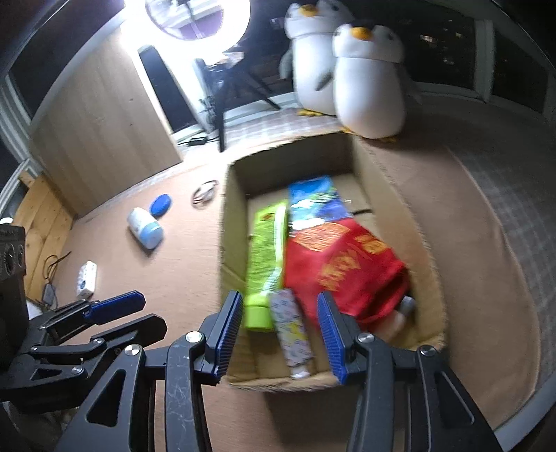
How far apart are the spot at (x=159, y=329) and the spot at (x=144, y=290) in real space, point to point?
approximately 206 mm

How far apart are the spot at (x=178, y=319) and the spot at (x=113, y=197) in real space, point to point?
approximately 523 mm

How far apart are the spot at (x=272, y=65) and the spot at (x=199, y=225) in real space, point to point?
approximately 432 mm

